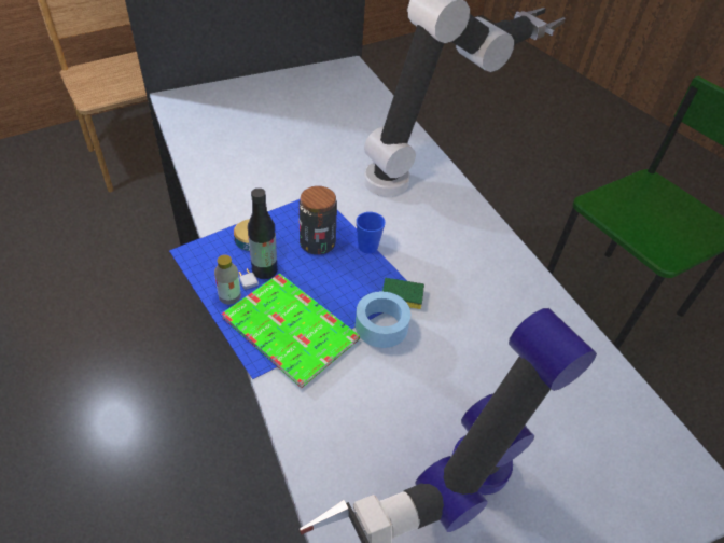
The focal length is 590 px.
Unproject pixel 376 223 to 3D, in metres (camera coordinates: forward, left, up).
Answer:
(1.415, -0.034, 0.114)

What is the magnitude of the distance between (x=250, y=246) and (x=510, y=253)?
623 mm

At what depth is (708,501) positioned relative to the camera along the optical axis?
1067mm

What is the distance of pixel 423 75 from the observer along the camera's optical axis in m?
1.384

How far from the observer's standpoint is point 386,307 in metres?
1.288

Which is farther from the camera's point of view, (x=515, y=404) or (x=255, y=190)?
(x=255, y=190)

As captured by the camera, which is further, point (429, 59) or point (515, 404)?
point (429, 59)

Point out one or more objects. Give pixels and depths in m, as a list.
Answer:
- bottle (227, 280): 1.234 m
- cup (370, 238): 1.377 m
- book (291, 329): 1.236 m

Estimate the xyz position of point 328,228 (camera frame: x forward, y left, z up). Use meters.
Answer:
(1.351, 0.078, 0.097)

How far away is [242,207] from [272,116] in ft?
1.402

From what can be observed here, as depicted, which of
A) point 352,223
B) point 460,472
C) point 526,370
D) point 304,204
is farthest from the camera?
point 352,223

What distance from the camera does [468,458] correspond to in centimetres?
90.4

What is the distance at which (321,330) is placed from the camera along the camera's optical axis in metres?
1.240

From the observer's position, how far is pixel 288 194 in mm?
1560

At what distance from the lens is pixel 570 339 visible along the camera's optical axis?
32.09 inches

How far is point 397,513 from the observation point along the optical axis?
90.2 centimetres

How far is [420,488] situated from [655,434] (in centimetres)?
50.2

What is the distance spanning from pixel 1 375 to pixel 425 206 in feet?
5.494
